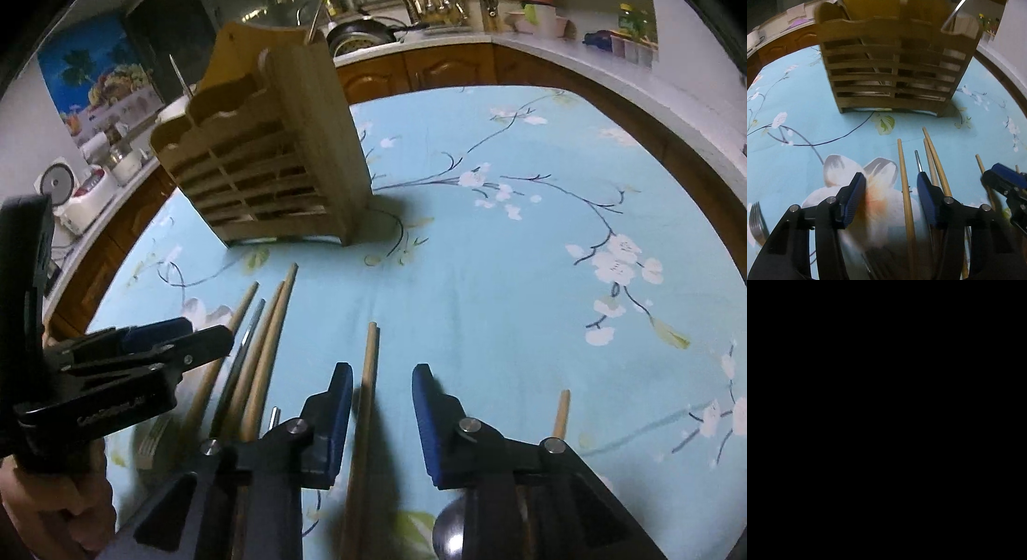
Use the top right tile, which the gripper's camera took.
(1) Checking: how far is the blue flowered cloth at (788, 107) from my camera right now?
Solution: 0.165 m
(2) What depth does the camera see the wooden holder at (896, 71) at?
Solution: 0.116 m
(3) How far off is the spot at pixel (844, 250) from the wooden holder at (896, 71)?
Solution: 0.177 m
